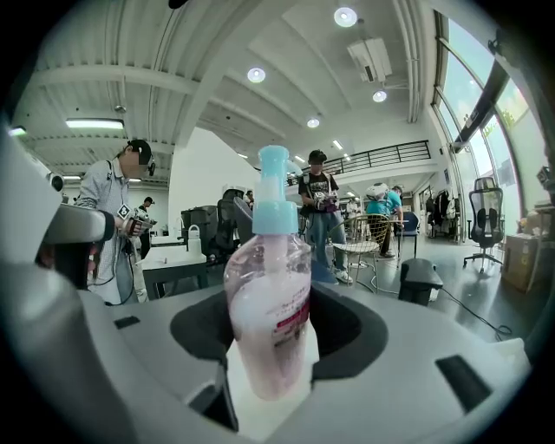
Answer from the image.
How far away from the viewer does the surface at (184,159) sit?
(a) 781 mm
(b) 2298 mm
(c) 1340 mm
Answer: (b) 2298 mm
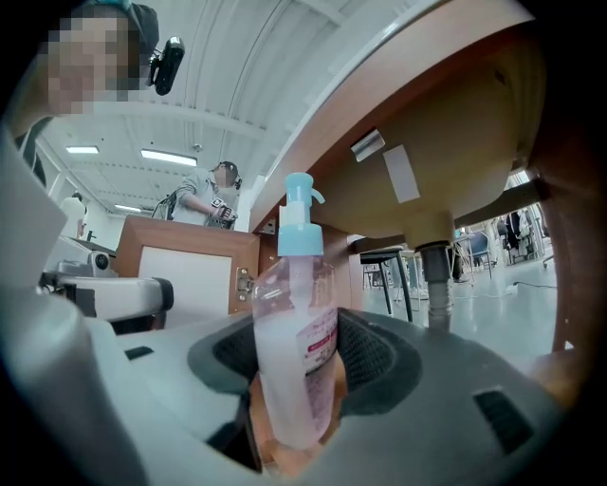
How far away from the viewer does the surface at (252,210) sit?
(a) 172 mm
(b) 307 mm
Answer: (b) 307 mm
